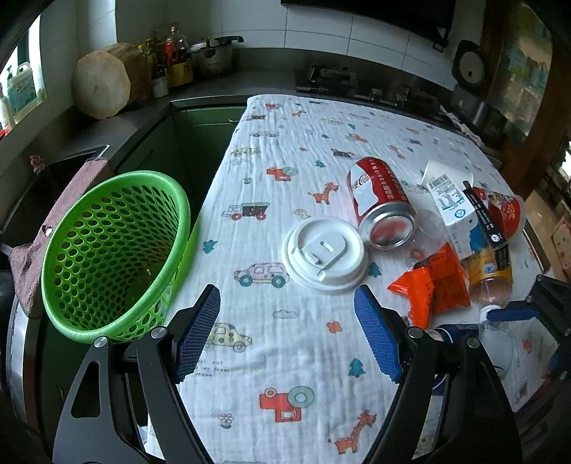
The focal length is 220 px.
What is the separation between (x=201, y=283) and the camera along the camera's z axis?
0.671ft

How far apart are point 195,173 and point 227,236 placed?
71.0cm

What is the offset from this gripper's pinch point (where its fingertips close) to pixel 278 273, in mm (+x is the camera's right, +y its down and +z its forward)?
(-9, 8, 88)

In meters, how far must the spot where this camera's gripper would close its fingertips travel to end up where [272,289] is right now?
0.081

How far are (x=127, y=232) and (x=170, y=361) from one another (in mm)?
397

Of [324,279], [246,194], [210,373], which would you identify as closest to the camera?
[210,373]

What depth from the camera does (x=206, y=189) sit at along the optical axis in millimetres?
898

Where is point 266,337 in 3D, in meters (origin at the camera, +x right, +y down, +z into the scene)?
(-0.019, 0.094, 0.178)

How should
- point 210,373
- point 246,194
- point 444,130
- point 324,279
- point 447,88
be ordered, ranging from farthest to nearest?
1. point 447,88
2. point 444,130
3. point 246,194
4. point 324,279
5. point 210,373

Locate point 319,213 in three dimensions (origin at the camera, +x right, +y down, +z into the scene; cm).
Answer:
(3.9, -2.1, 27.2)

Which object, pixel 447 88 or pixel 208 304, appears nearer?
pixel 208 304

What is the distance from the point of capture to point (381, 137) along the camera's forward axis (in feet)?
1.404

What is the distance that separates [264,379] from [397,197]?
203 mm

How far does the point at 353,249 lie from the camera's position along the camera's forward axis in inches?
8.70

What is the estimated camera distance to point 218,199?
0.910 ft

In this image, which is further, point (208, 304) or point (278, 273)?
point (278, 273)

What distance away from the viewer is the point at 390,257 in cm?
23.8

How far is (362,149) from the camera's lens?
382 millimetres

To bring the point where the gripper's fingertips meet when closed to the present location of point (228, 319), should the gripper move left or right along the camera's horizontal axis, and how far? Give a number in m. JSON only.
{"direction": "left", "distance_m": 0.054}

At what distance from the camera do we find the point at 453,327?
134 mm

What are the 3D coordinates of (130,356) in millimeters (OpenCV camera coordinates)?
(-61, 49, 58)

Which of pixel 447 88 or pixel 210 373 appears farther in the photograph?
pixel 447 88

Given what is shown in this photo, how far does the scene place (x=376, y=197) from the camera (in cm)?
20.2

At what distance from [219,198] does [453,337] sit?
0.984ft

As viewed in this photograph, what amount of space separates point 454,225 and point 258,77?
90.6 cm

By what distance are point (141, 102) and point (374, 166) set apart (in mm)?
883

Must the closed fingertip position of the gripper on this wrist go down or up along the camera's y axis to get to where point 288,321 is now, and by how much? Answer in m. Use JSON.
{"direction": "down", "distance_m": 0.048}
